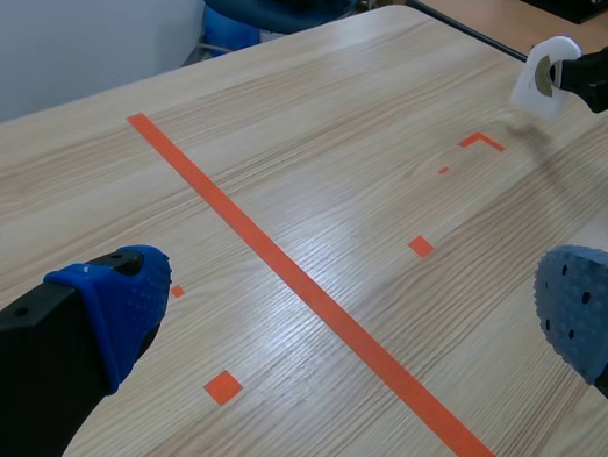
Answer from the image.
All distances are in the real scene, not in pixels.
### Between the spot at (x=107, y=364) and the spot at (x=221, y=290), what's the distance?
about 277 mm

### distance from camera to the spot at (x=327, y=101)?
about 567 mm

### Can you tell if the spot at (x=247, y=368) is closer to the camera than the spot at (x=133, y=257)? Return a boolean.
false

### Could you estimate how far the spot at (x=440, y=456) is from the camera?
about 290 mm

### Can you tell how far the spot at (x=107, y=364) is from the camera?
about 93 mm

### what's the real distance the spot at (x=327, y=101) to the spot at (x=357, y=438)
about 401 mm

